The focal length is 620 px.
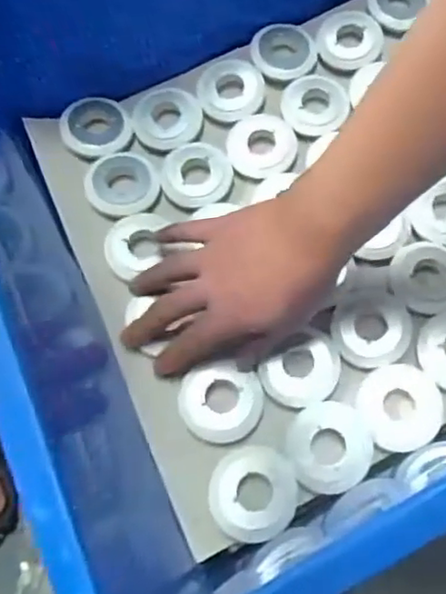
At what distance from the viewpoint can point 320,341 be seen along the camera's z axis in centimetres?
44.8

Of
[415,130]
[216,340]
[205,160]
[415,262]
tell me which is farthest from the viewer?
[205,160]

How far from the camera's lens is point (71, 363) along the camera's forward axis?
45.2 cm

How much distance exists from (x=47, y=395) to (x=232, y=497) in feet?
0.472

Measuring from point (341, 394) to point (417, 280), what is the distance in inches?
4.11

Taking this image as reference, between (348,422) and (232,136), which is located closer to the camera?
(348,422)

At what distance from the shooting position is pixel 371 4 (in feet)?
1.712

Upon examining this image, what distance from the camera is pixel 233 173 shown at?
1.641 ft

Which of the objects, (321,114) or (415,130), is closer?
(415,130)

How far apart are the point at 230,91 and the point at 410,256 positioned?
0.675 ft

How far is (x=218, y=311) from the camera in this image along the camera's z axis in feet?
1.296

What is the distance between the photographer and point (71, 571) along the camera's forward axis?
0.253 meters

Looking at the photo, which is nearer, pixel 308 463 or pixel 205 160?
pixel 308 463

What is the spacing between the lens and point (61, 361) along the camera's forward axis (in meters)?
0.450

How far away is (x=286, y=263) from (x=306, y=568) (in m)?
0.159

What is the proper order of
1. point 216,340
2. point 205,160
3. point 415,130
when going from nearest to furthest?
1. point 415,130
2. point 216,340
3. point 205,160

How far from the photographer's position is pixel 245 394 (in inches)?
17.24

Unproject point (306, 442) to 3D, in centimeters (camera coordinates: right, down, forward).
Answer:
(5.8, 9.8, 42.6)

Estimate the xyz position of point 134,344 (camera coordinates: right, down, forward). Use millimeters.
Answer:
(-61, 32, 449)

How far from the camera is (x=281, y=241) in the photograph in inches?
13.68

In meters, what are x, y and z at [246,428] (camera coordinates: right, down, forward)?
(0.017, 0.089, 0.432)

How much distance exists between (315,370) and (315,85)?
0.242 meters

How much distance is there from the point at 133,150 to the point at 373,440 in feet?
0.957
